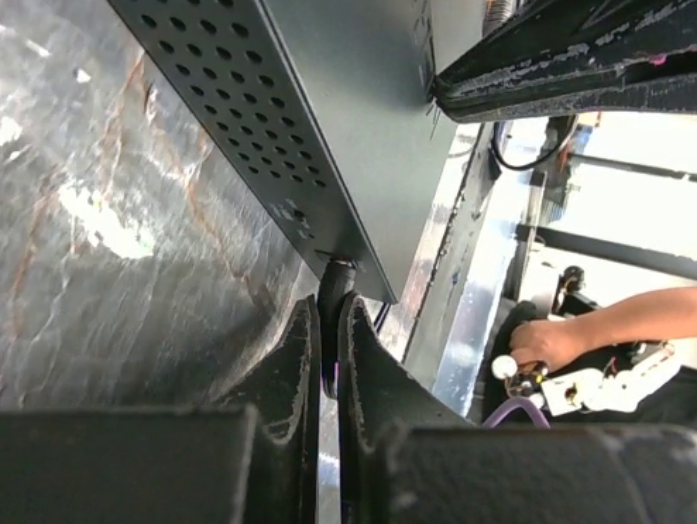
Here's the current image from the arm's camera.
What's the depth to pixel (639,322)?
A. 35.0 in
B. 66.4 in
A
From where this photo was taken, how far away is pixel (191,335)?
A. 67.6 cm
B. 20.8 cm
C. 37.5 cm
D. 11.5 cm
D
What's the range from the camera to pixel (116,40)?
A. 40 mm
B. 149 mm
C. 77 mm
C
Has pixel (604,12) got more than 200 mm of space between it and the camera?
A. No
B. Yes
A
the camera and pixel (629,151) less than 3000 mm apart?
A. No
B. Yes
A
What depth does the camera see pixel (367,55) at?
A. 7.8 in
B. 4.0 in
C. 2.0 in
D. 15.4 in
B
